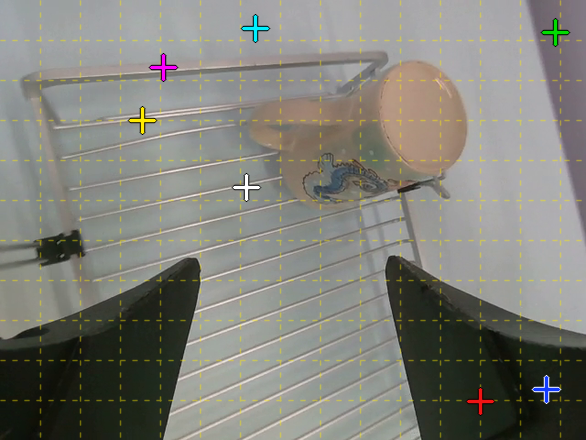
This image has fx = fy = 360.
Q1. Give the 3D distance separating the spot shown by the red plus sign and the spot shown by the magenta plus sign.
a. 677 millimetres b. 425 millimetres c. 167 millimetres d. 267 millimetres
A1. d.

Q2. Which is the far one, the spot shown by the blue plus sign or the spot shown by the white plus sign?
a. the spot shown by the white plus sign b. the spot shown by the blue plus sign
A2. a.

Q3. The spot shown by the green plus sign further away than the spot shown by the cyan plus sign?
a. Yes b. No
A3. a.

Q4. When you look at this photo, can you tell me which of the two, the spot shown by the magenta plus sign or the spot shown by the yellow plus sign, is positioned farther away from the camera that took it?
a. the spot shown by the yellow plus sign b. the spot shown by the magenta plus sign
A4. a.

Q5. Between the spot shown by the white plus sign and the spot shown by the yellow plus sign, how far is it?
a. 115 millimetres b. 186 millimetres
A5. a.

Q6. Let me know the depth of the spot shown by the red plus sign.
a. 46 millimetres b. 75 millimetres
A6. b.

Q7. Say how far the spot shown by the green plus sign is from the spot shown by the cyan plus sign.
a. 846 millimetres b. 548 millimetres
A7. b.

